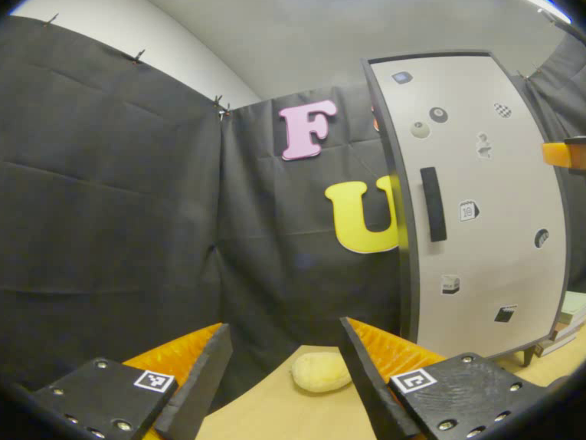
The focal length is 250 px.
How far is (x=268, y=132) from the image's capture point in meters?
1.144

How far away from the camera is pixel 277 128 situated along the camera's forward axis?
44.75 inches

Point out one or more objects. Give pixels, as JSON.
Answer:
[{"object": "wooden table", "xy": [286, 428]}]

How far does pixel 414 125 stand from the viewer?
0.442 meters

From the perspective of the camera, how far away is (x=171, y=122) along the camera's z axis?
931 mm

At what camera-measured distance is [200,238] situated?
102.1cm

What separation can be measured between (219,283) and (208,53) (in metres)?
2.294

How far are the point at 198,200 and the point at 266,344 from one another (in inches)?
31.87

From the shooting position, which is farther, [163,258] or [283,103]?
[283,103]

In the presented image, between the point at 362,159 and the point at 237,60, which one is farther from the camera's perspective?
the point at 237,60

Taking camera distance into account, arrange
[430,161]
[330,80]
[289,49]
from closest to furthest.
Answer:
[430,161] → [289,49] → [330,80]

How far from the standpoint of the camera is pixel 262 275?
100.3 cm

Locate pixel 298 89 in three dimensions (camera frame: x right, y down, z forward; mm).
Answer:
(79, -1798, 2591)

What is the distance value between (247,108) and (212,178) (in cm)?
52.0

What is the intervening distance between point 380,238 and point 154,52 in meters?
1.890

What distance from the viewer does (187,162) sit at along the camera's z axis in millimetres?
1007

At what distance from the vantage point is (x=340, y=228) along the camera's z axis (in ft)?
3.010

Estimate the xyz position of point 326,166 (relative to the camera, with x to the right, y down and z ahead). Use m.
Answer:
(0.145, -0.255, 1.008)
